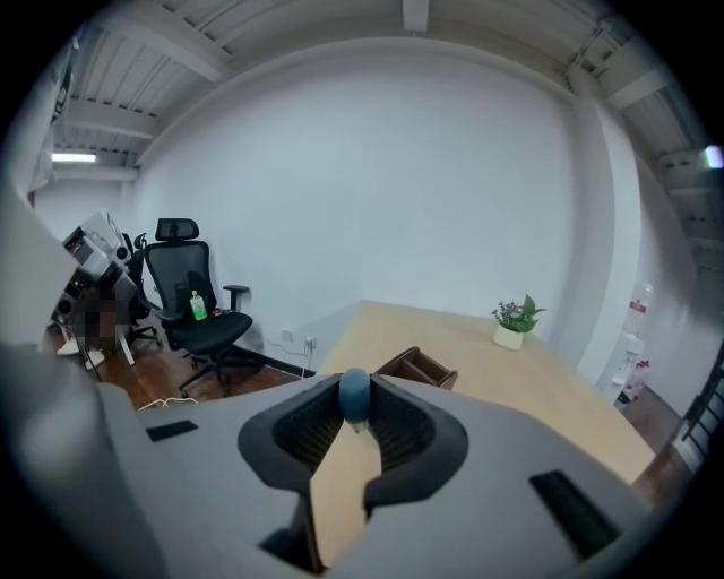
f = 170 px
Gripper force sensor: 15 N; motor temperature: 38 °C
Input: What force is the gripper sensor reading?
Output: The gripper force sensor reads 15 N.
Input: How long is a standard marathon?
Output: About 42.2 kilometres
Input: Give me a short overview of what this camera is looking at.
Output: This is a wide fisheye view of an indoor room with plain white walls and exposed ceiling beams. A gripper at the bottom is holding a small item above a light wooden table, which has a plant and a brown container on it. Seating and some equipment stand off to the left, and a water dispenser is on the right.
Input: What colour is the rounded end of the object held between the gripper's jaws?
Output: It is a dark greyish blue.
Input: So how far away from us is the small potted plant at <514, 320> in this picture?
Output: 52.5 centimeters
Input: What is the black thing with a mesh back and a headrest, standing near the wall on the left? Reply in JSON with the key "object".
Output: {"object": "office chair"}
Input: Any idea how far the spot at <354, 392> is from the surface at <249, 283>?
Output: 127.6 centimeters
